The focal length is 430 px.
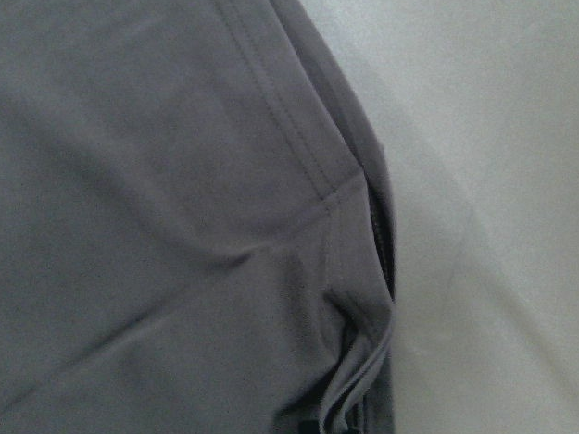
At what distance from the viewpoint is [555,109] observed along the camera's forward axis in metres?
0.175

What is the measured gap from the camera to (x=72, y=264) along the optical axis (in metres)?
0.186

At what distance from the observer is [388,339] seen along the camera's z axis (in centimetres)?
16.7

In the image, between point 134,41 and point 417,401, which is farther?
point 134,41

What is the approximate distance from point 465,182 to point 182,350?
0.135 meters

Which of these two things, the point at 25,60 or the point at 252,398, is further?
the point at 25,60

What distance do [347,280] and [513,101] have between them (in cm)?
10.1

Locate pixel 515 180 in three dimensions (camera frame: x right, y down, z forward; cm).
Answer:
(9.2, -1.5, 17.4)

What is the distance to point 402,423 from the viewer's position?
0.168 meters

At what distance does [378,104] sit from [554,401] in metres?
0.137

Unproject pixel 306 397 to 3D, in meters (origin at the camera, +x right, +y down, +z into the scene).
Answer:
(0.007, 0.071, 0.169)

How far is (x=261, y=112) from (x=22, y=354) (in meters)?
0.146

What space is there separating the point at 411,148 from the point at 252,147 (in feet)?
0.219

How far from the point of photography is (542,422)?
0.165 metres

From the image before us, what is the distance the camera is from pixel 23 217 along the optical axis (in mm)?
190

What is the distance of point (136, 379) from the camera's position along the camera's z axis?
17.7 centimetres

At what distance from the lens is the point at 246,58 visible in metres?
0.185

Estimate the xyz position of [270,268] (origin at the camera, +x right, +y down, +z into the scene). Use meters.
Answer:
(-0.008, 0.021, 0.177)

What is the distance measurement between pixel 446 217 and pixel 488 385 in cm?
6.8

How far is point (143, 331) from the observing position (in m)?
0.179
